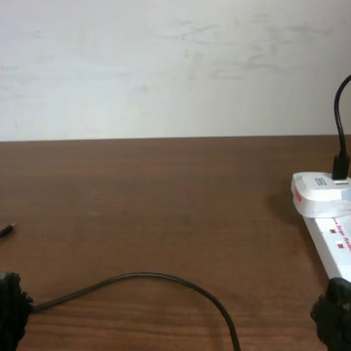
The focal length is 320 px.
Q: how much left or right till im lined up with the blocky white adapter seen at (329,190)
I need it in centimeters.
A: 16.5 cm to the right
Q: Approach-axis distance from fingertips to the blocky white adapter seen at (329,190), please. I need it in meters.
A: about 0.231 m
